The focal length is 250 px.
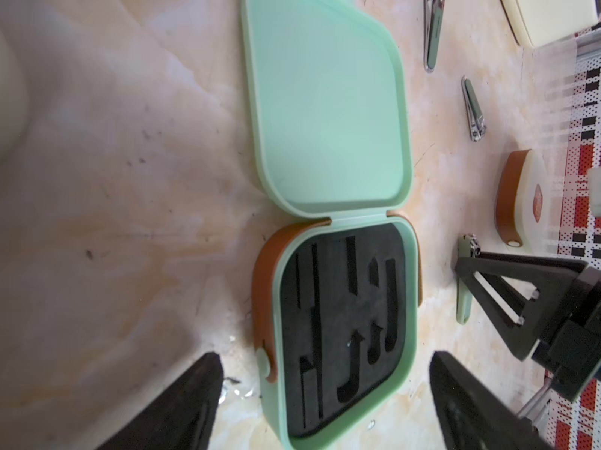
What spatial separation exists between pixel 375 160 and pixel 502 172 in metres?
0.241

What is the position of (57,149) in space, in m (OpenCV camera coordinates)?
(-0.072, -0.021, 0.082)

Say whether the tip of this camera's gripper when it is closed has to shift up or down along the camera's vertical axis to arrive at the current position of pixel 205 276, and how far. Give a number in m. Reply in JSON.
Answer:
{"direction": "up", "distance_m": 0.030}

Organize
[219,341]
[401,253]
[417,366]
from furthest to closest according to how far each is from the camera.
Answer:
[417,366], [401,253], [219,341]

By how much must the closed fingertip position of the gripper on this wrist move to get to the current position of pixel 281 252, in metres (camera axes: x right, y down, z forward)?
(-0.017, -0.038, 0.016)

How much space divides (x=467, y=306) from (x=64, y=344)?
0.291 metres

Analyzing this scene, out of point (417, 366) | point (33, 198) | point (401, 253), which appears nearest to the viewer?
point (33, 198)

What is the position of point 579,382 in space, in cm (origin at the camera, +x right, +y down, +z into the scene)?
(17.5, 9.3, 14.3)

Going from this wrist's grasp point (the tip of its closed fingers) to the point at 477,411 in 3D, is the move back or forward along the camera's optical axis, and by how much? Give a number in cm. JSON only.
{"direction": "back", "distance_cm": 3.2}

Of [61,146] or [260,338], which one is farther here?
[260,338]

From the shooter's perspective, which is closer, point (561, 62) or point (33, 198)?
point (33, 198)

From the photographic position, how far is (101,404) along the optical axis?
0.091m

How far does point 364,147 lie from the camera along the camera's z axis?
0.475 ft

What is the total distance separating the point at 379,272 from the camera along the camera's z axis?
146 millimetres

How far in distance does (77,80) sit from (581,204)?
0.842 meters

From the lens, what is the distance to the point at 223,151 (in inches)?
4.19

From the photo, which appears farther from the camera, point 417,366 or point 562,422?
point 562,422

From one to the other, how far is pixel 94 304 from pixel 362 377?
0.432 feet

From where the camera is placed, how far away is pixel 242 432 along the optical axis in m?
0.120

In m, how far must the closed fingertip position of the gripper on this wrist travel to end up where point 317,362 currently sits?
0.034

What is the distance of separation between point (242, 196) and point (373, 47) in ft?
0.382

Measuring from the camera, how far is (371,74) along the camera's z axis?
5.76 inches

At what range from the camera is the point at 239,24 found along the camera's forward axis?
0.348 ft

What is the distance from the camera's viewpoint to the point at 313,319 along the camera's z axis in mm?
124

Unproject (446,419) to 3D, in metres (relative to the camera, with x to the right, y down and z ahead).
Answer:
(0.049, 0.061, 0.080)

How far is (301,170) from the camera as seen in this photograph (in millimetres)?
122

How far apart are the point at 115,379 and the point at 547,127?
2.015 feet
